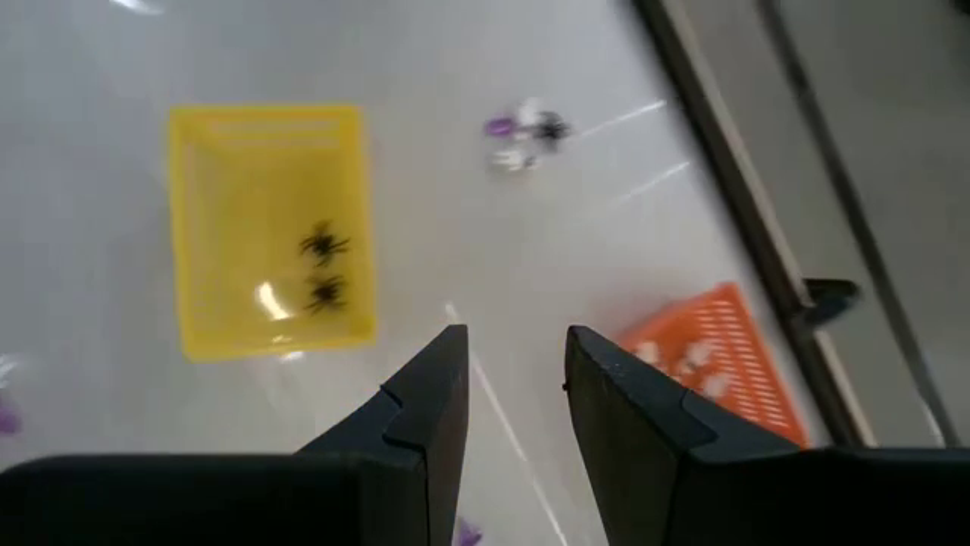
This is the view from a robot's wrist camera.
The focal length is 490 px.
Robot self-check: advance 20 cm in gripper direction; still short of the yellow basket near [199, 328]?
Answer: No.
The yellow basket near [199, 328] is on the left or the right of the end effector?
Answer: left
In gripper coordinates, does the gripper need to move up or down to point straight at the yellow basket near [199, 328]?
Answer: Down.
